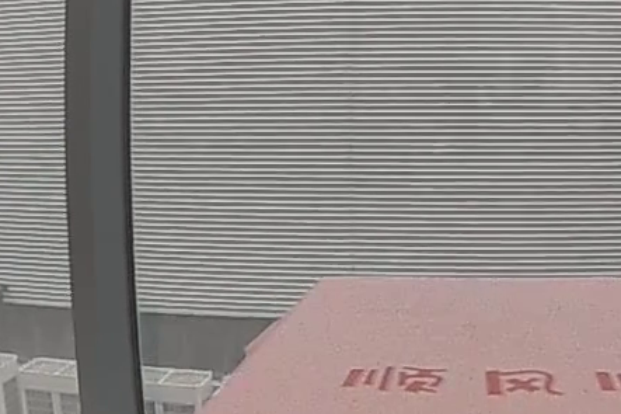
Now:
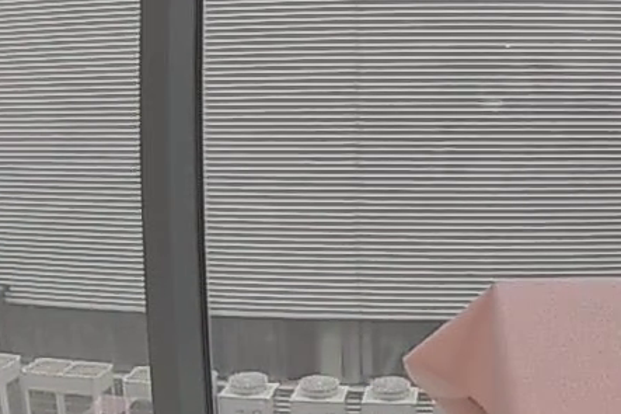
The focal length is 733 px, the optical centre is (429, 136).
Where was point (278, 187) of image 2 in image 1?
[208, 182]
